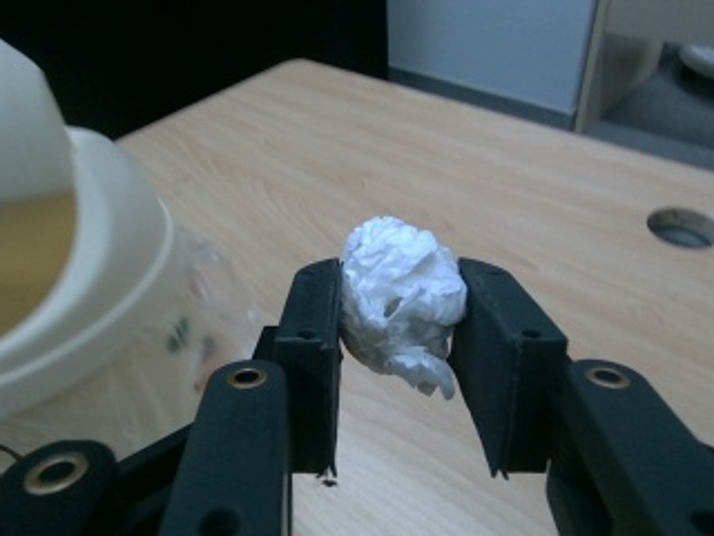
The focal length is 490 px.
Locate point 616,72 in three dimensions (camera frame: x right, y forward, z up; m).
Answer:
(0.840, 1.554, 0.632)

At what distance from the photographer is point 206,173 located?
1.676 ft

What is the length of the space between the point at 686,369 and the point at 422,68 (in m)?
1.718

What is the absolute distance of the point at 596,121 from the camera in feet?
5.264

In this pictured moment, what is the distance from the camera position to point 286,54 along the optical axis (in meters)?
1.443

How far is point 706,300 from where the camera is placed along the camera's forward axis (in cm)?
31.3

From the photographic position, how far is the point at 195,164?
527 millimetres

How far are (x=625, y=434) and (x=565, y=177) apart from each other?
415mm

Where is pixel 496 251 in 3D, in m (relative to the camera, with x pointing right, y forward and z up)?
(0.106, 0.370, 0.013)

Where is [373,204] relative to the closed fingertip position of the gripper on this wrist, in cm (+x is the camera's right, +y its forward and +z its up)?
(0.6, 32.2, 6.3)

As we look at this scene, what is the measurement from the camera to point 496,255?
0.366 m

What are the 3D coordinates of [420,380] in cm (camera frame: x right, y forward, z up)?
(1.2, 8.9, -2.1)

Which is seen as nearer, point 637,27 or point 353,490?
point 353,490

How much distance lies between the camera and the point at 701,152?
4.610 feet

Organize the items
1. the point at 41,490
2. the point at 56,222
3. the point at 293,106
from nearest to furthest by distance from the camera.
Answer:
the point at 41,490
the point at 56,222
the point at 293,106

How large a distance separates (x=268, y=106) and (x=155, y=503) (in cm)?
61.1

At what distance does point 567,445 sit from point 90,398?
6.53 inches

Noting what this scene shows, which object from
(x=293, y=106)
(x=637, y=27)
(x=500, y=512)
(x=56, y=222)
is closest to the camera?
(x=56, y=222)

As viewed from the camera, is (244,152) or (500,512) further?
(244,152)

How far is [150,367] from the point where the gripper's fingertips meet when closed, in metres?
0.124

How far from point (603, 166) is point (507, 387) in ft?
1.392

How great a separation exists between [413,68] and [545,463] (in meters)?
1.928

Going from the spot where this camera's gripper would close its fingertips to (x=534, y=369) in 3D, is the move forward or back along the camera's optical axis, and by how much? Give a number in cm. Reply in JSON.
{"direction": "back", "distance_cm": 4.0}

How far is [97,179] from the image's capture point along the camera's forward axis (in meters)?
0.173

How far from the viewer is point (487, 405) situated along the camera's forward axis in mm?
82

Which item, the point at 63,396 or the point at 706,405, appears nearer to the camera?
the point at 63,396

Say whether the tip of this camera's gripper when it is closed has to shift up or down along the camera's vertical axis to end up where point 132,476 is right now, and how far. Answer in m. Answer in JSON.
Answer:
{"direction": "down", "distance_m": 0.020}
